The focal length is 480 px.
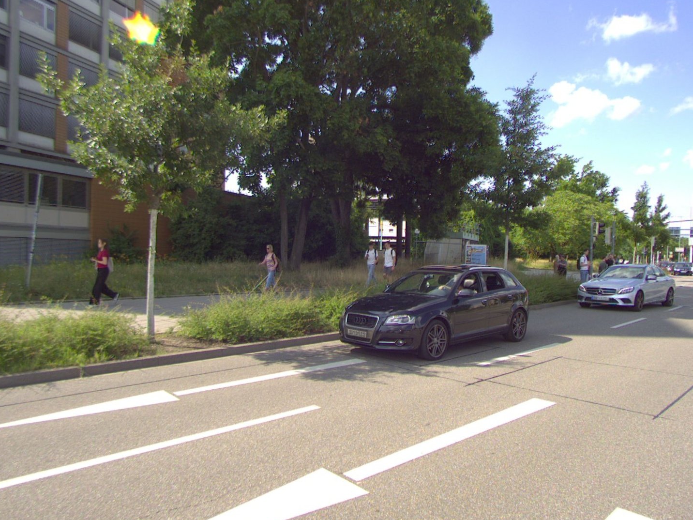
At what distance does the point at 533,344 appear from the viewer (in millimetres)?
8577

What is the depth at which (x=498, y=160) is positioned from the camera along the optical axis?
49.1ft

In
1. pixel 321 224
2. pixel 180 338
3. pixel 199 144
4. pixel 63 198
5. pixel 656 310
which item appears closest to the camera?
pixel 199 144

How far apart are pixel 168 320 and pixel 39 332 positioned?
358 cm

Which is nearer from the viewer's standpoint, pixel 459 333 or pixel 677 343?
pixel 459 333

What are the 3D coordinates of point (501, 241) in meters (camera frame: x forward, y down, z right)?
(56.99, -2.06, 18.37)

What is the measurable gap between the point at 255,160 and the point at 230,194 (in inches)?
625

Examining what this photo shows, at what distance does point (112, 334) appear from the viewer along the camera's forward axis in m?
6.84

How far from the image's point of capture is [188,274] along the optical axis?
60.8 feet

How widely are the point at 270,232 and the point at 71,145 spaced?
2309 centimetres

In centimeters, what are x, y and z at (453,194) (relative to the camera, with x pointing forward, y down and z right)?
(2427, -318, 540)

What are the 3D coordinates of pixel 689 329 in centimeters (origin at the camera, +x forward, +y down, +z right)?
(1065, 148, 761)

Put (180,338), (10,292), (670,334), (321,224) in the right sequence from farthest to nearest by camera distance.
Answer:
(321,224) > (10,292) > (670,334) > (180,338)

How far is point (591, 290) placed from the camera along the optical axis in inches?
611

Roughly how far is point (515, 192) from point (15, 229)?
66.0ft

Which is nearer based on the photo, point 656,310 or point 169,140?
point 169,140

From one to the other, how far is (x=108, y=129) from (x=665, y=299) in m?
17.7

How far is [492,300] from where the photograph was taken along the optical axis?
834 cm

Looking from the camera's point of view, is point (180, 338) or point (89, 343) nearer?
point (89, 343)

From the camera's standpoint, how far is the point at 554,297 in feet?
54.4

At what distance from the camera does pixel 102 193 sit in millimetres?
23631

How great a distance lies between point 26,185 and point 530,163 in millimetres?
22998

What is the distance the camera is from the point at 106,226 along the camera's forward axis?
22862 mm
